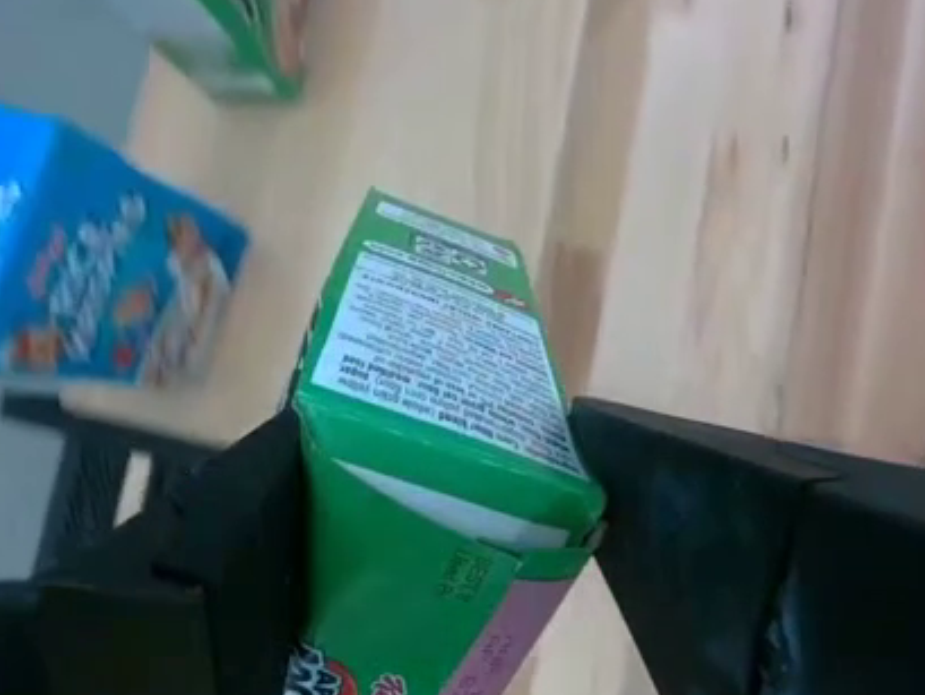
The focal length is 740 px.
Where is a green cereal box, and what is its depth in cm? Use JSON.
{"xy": [430, 440], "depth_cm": 8.7}
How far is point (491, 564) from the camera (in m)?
0.089
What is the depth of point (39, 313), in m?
0.220
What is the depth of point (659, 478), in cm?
7.8
